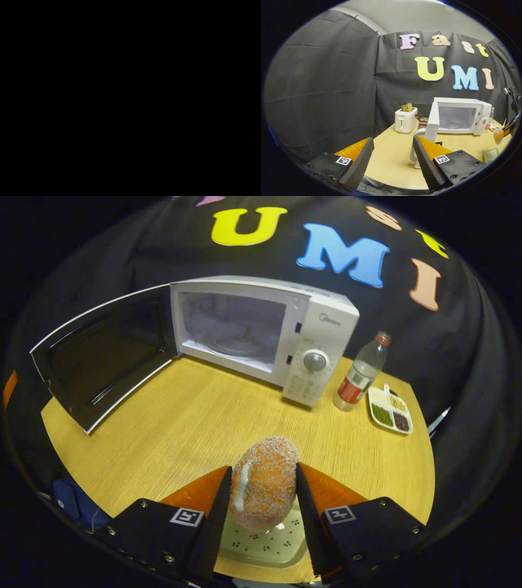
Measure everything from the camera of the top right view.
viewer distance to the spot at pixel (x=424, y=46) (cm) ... 90.2
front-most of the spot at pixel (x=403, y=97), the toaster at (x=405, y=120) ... toaster at (x=405, y=120)
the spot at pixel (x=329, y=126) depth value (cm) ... 54.4
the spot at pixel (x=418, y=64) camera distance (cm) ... 92.6
